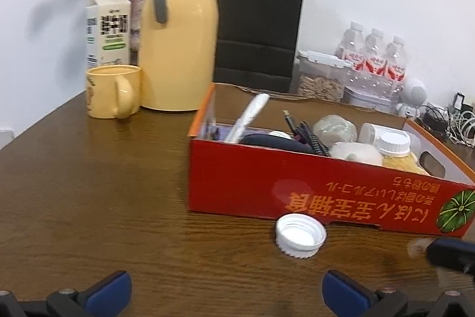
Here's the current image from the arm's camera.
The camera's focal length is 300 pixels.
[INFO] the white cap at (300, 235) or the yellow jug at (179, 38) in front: white cap
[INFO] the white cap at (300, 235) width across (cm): 4.2
